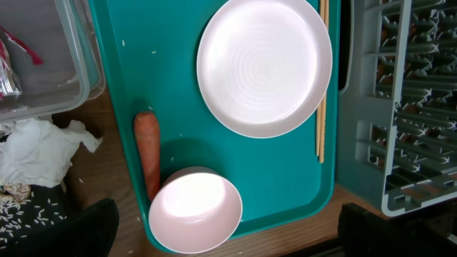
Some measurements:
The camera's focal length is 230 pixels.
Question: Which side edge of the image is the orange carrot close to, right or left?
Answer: left

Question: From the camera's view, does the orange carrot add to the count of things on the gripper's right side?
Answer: no

